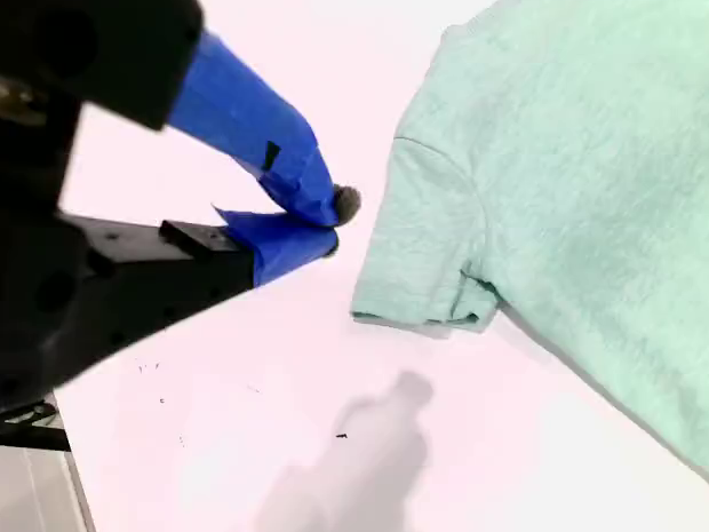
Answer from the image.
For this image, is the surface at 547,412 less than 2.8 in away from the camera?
No.
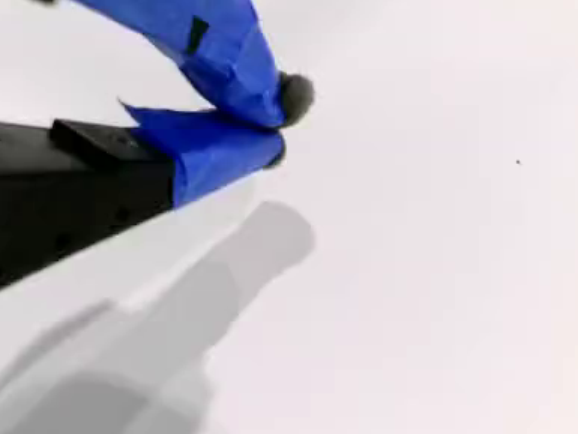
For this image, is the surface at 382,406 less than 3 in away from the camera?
No.
